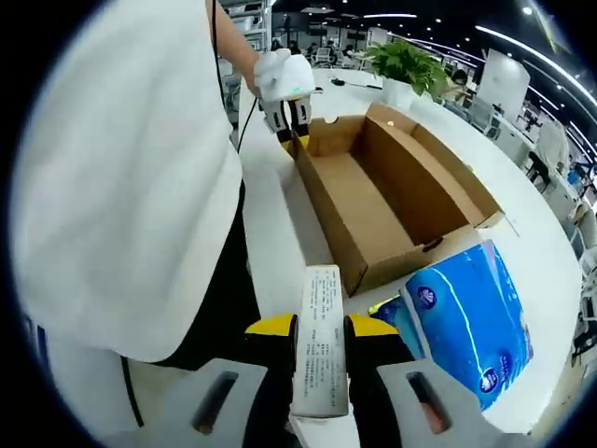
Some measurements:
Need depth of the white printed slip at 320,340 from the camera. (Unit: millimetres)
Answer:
Around 92 mm.
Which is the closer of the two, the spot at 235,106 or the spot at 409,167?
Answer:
The spot at 409,167.
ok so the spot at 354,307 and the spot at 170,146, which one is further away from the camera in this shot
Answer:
The spot at 354,307.
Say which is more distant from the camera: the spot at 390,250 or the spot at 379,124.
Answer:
The spot at 379,124.
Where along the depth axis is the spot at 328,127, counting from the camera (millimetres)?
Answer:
Around 339 mm.
